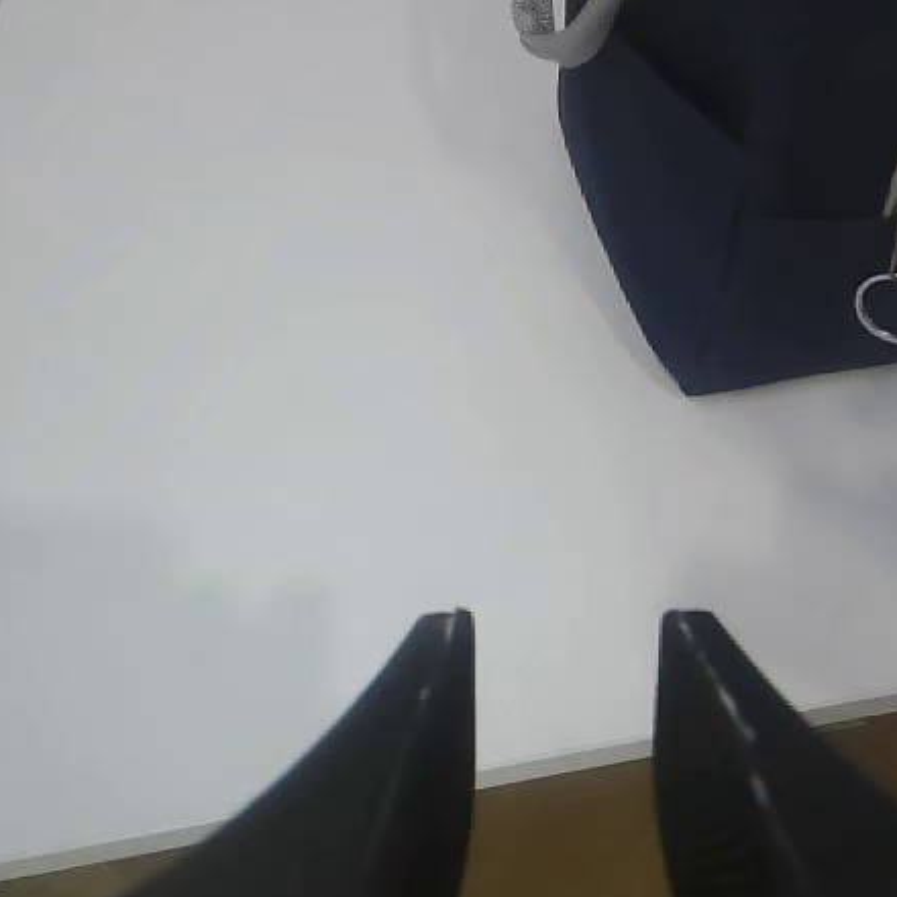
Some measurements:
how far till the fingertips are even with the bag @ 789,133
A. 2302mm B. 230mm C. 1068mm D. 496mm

B

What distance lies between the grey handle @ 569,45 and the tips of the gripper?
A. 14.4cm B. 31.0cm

B

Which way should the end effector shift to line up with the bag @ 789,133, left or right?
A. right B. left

A

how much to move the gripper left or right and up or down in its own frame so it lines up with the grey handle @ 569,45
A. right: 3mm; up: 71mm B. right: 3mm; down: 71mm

A

